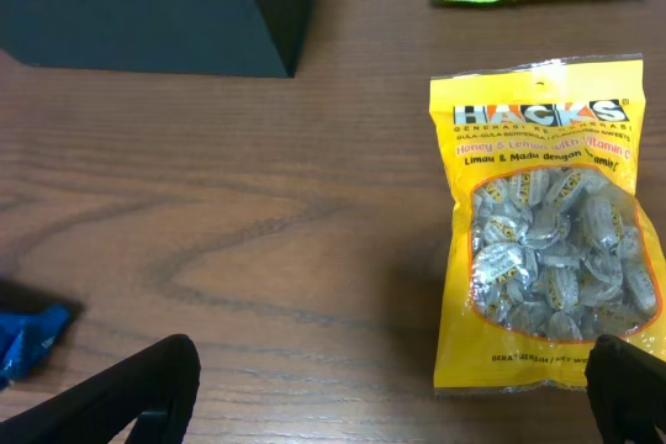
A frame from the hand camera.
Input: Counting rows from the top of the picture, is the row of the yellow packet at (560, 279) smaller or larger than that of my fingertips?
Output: smaller
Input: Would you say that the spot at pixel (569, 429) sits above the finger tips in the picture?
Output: no
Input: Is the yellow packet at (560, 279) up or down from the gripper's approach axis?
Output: down
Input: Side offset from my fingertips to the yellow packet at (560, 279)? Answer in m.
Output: 0.074 to the right
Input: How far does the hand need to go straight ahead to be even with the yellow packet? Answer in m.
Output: 0.078
